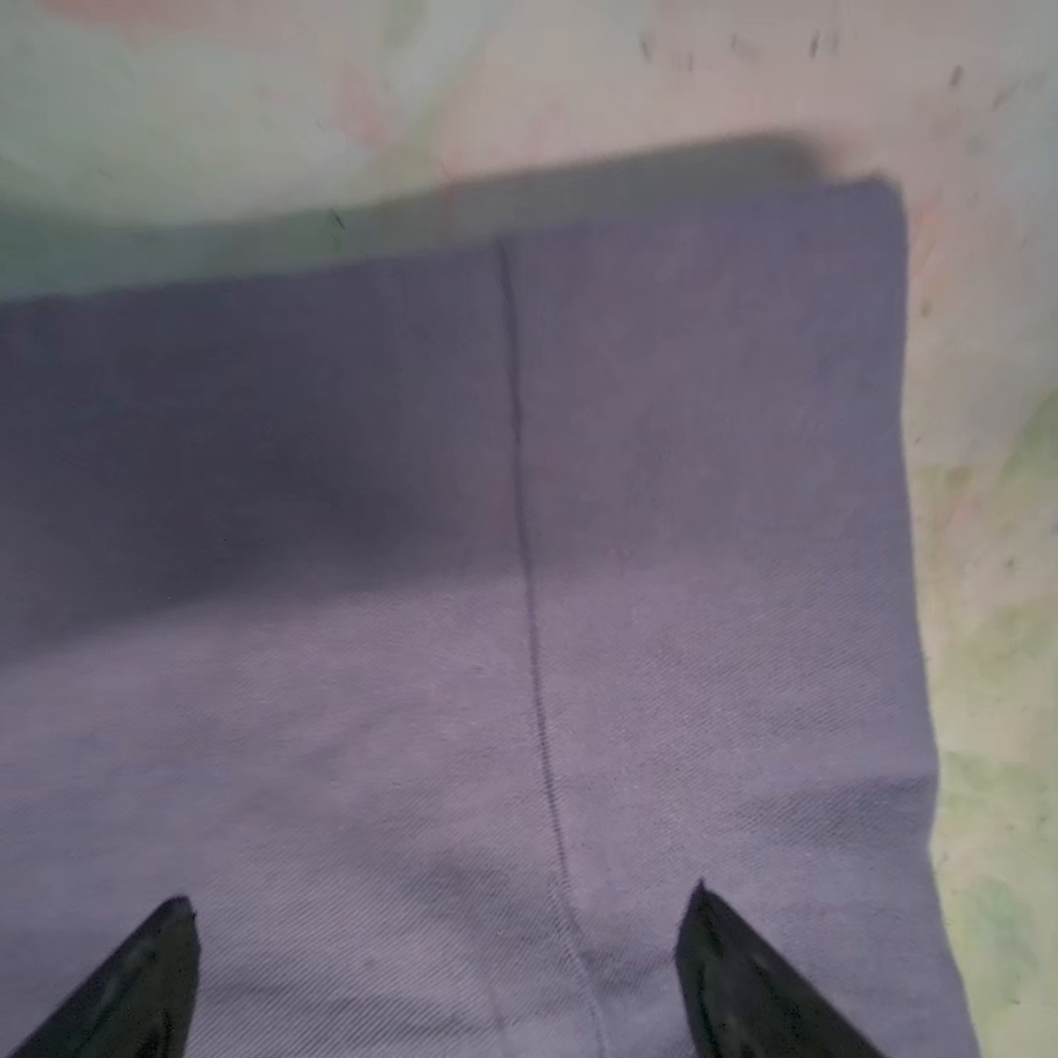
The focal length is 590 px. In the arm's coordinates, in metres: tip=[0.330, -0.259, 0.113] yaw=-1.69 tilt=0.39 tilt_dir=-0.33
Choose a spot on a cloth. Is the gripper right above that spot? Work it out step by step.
Cloth: pixel (484, 729)
Spot straight below the gripper: (422, 733)
Error right in the picture ~ 0.017 m
Error up in the picture ~ 0.001 m
Picture right, in the arm's axes = (cos(yaw), sin(yaw)) = (cos(-1.69), sin(-1.69)) = (-0.119, -0.993)
Picture up, in the arm's axes = (-sin(yaw), cos(yaw)) = (0.993, -0.119)
Move = error right * picture right + error up * picture up = 0.017 * (-0.119, -0.993) + 0.001 * (0.993, -0.119) = (-0.001, -0.017) m
New position = tip + move = (0.330, -0.259) + (-0.001, -0.017) = (0.329, -0.276) m
Distance to move = sqrt((-0.001)**2 + (-0.017)**2) = 0.017 m
Lined up (within 0.02 m)? 0.017 < 0.02, so yes
